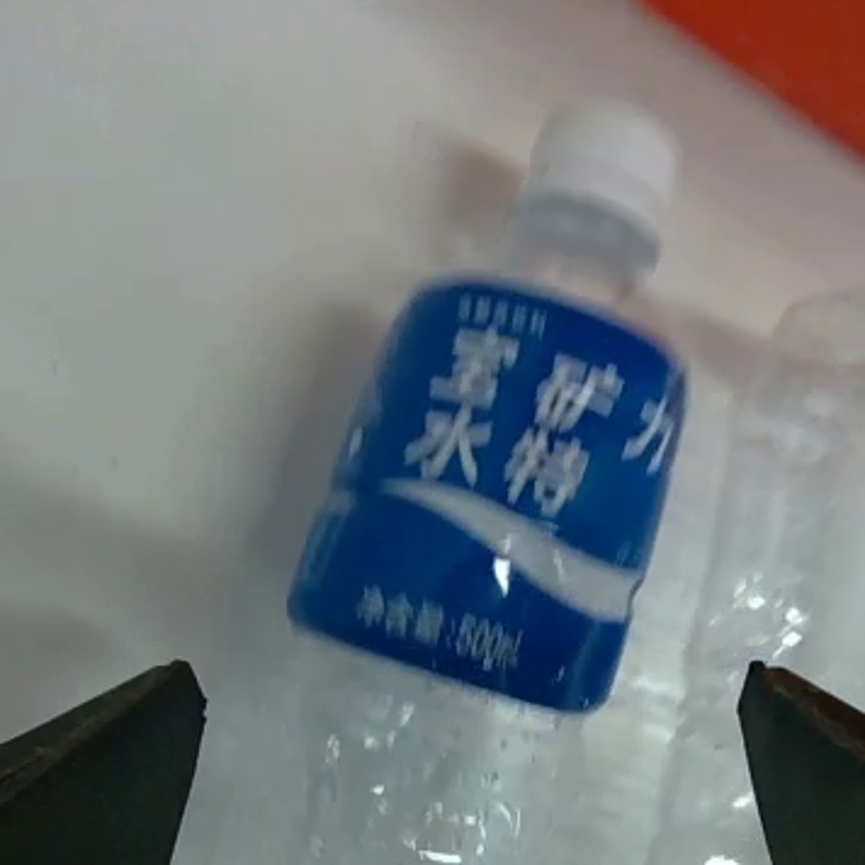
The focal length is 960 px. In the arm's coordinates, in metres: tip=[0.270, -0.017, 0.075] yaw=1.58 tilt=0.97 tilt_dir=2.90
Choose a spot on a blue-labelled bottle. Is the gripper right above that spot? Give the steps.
Blue-labelled bottle: at (477, 555)
Spot straight below the gripper: (372, 669)
Gap right in the picture ~ 0.005 m
Gap up in the picture ~ 0.022 m
Picture right, in the arm's axes = (cos(yaw), sin(yaw)) = (cos(1.58), sin(1.58)) = (-0.009, 1.000)
Picture up, in the arm's axes = (-sin(yaw), cos(yaw)) = (-1.000, -0.009)
Move = gap right * picture right + gap up * picture up = 0.005 * (-0.009, 1.000) + 0.022 * (-1.000, -0.009) = (-0.022, 0.005) m
Goal = tip + move = (0.270, -0.017) + (-0.022, 0.005) = (0.248, -0.012) m
Length of the move = sqrt((-0.022)**2 + 0.005**2) = 0.023 m
Lined up (within 0.02 m)? 0.023 >= 0.02, so no
